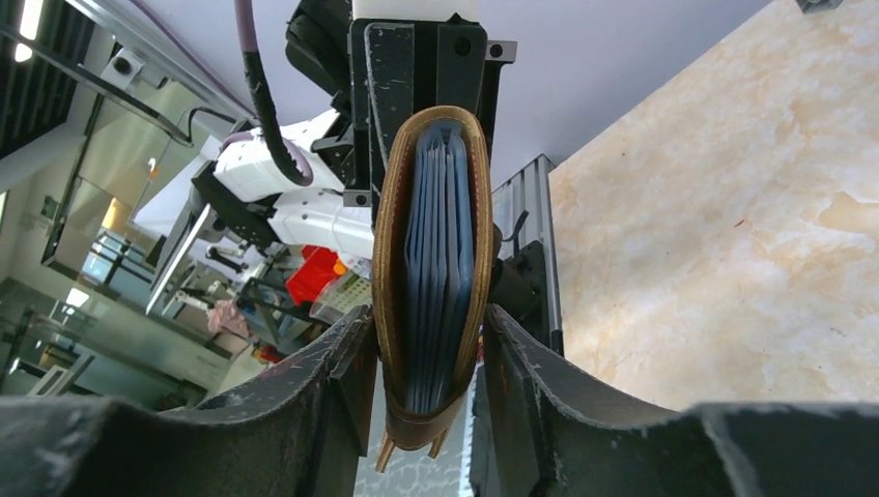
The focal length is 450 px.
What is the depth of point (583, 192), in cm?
58.2
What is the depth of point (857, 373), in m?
0.252
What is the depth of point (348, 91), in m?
0.297
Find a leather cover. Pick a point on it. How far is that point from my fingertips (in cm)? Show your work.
Where the fingertips would meet: pixel (427, 313), depth ~ 14.9 cm
Leather cover: pixel (413, 430), depth ~ 12.2 cm
Forward = object depth - fingertip depth = 12.2 - 14.9 = -2.7 cm
Right of the fingertips ~ -0.3 cm
Down from the fingertips ~ 2.8 cm
Straight-line distance = sqrt(forward**2 + right**2 + down**2) = sqrt((-2.7)**2 + (-0.3)**2 + 2.8**2) = 3.9 cm
